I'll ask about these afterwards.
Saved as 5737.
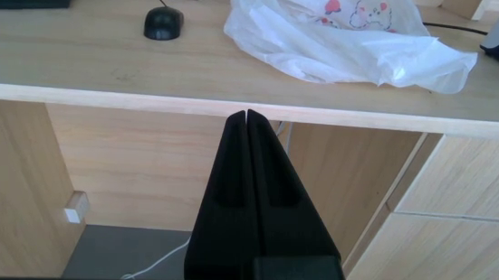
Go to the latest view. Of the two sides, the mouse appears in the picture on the left.
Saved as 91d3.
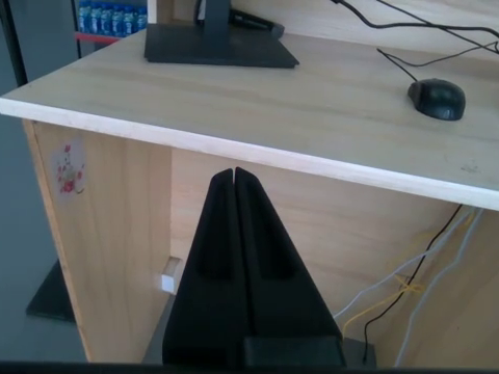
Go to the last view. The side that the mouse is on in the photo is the right.
